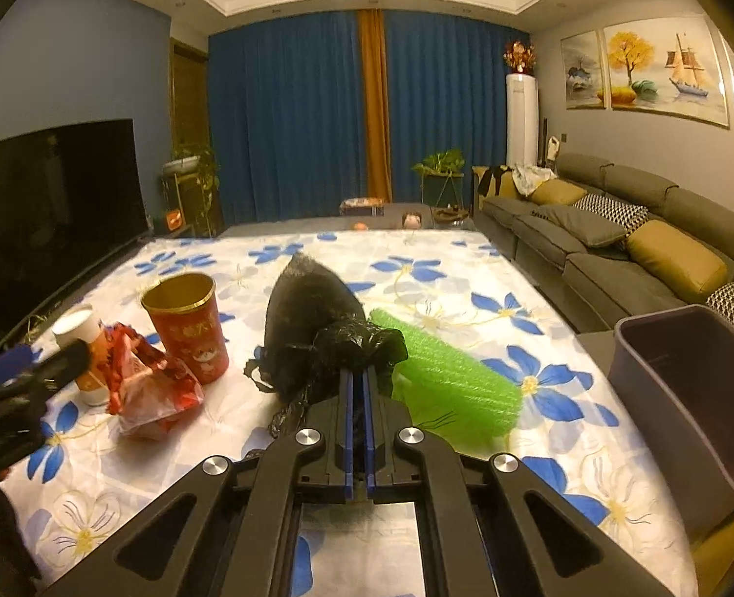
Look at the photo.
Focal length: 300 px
Could you estimate how far the green foam roll @ x=456, y=375 is from the camera?
Estimated at 0.184 meters.
How far does the camera sit from the tabletop @ x=456, y=288?
0.379 meters.
camera to the surface at x=334, y=523 distance pls
0.136 meters from the camera.
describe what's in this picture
A gripper is holding a crumpled black plastic bag over a table with a floral cloth, with other items on it and a living room with a sofa, TV and curtains behind.
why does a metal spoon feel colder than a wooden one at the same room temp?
Metal conducts heat away from your hand faster than wood does.
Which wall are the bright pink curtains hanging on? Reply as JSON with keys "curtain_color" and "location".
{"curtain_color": "blue with an orange-gold strip, not pink", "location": "far wall"}
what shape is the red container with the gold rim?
It's a round, open-topped cup shape that tapers slightly toward the bottom.
